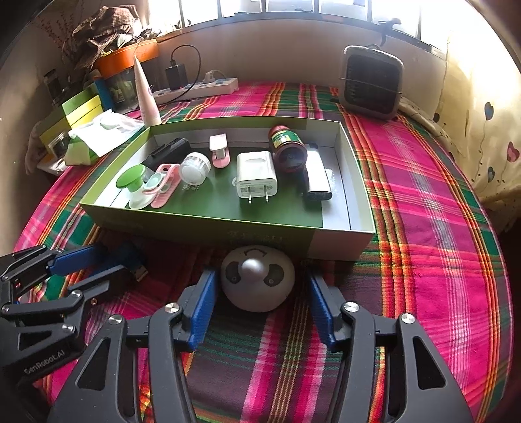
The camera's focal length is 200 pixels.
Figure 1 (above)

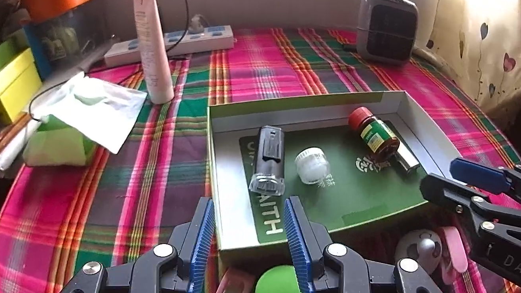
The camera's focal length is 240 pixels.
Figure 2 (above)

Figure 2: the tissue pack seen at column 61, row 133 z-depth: 19cm
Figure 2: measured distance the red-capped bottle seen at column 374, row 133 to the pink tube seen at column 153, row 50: 25cm
